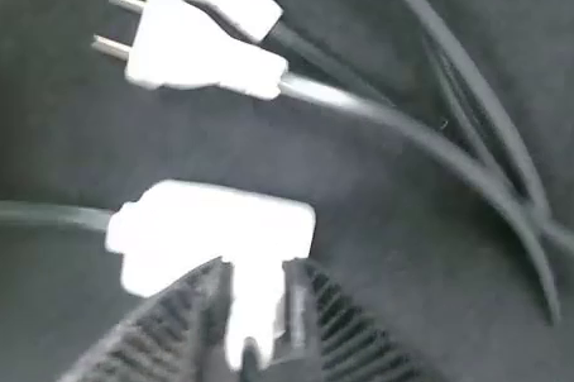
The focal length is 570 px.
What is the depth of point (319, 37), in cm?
16.1
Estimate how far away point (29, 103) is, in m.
0.167
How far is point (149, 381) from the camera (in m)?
0.091
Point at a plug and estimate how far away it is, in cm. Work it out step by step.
Position in the image: (181, 49)
Opposite edges: (169, 86), (211, 18)
Size in the image = sqrt((211 - 169)^2 + (86 - 18)^2) = 80 px
True size ≈ 2.1 cm
Depth = focal length * true size / size in the image = 570 * 2.1 / 80 = 15.0 cm
